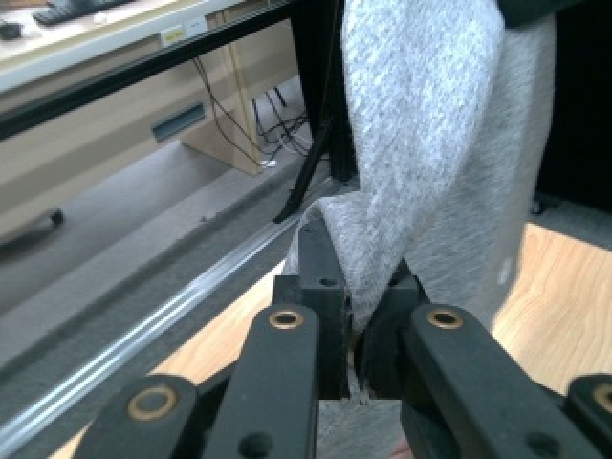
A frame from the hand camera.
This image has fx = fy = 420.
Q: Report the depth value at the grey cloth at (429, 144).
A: 9.0 cm from the camera.
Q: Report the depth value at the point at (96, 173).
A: 127.8 cm from the camera.
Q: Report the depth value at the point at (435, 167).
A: 9.0 cm from the camera.
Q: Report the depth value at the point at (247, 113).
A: 165.6 cm from the camera.
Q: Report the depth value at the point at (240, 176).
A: 179.4 cm from the camera.
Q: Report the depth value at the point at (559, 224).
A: 135.8 cm from the camera.
